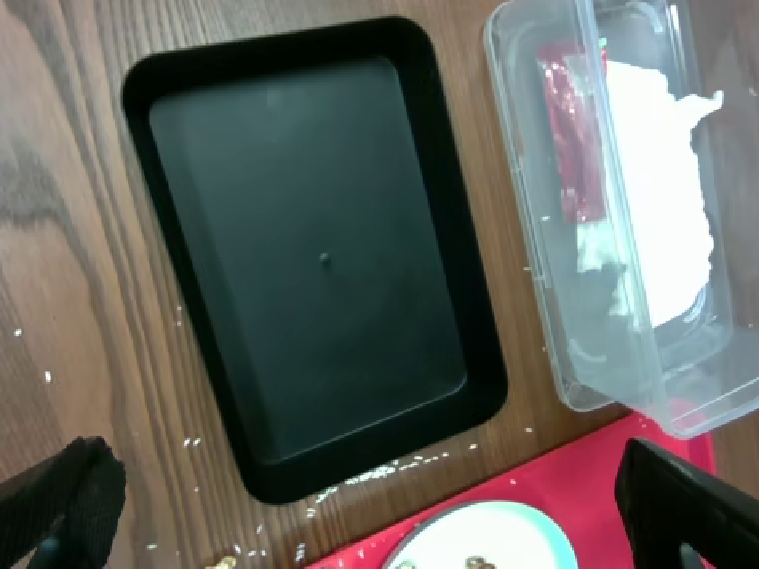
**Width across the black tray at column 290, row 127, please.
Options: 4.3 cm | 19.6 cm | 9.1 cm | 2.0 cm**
19.6 cm

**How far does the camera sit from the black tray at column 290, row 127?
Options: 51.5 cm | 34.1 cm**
34.1 cm

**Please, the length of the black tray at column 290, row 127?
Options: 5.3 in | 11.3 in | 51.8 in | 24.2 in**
11.3 in

